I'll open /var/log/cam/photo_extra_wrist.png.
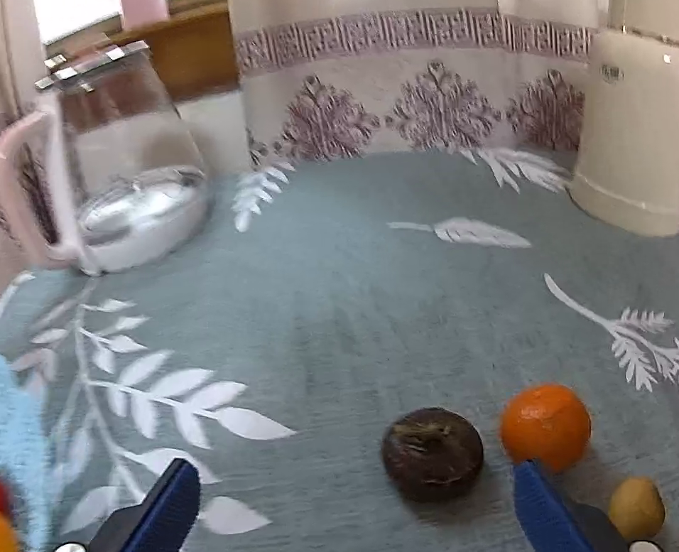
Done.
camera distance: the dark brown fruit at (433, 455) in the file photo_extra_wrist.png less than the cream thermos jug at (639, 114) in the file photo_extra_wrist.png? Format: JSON {"answer": true}
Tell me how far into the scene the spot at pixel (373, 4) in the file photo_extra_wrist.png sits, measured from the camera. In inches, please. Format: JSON {"answer_in": 18.4}
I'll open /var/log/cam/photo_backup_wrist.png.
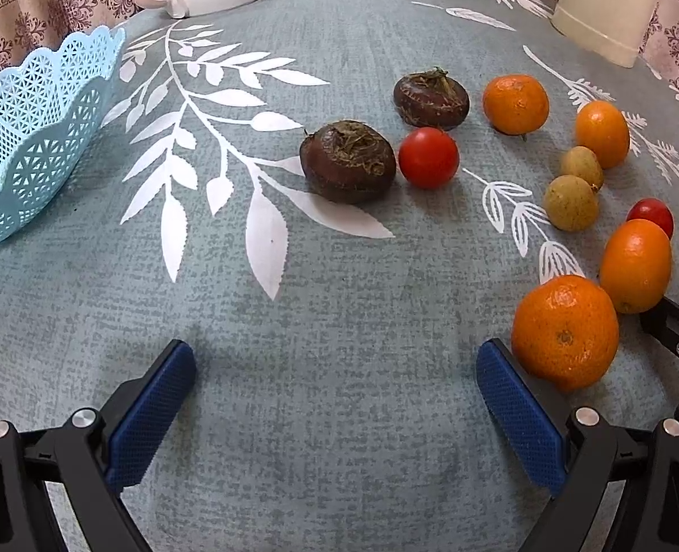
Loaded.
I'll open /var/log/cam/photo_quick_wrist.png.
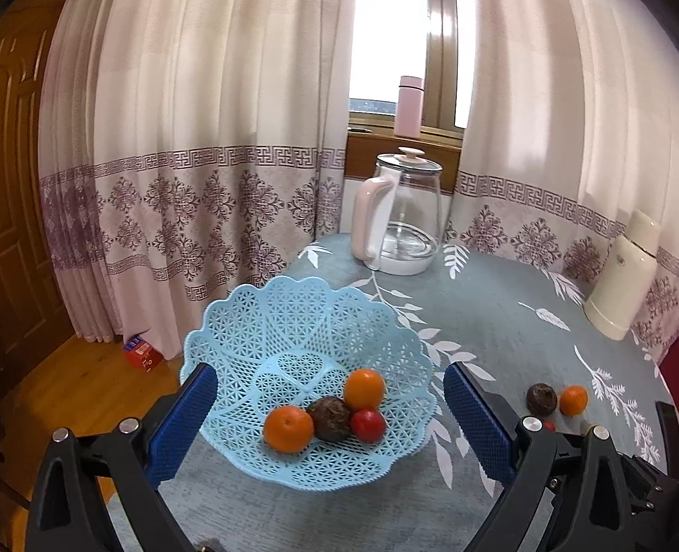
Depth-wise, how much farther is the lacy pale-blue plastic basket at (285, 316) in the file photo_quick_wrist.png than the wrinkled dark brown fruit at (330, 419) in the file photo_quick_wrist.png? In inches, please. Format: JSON {"answer_in": 3.6}
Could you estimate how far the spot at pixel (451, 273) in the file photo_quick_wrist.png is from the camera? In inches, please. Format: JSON {"answer_in": 19.5}
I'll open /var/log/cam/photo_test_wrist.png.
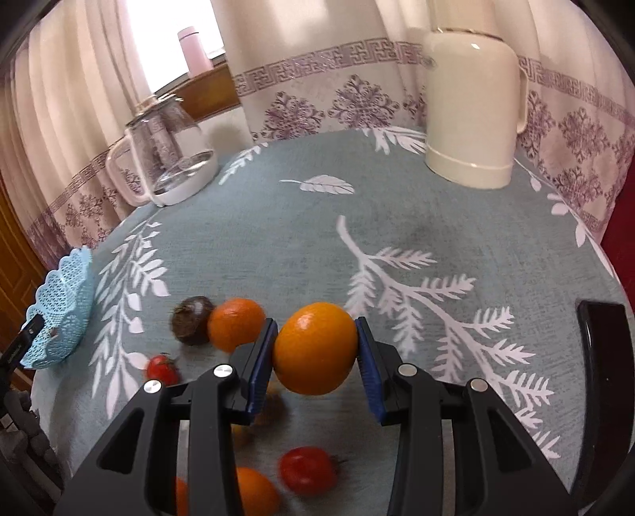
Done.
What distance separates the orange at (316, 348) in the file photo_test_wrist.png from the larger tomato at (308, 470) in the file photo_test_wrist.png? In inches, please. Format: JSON {"answer_in": 2.4}
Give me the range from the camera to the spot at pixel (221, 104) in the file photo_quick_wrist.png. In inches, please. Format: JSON {"answer_in": 21.5}
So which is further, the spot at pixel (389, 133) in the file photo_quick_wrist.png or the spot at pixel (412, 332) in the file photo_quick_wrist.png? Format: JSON {"answer": "spot at pixel (389, 133) in the file photo_quick_wrist.png"}
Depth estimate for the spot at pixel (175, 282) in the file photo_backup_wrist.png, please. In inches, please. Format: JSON {"answer_in": 5.1}
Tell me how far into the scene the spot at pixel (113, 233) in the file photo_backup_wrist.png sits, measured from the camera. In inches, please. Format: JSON {"answer_in": 5.6}
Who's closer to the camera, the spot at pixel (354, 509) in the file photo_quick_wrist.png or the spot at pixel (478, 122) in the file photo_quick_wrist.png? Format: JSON {"answer": "spot at pixel (354, 509) in the file photo_quick_wrist.png"}
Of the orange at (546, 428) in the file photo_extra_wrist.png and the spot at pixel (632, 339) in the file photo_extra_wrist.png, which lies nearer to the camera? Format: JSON {"answer": "orange at (546, 428) in the file photo_extra_wrist.png"}
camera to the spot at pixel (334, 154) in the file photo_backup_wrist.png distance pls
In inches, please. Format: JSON {"answer_in": 5.4}
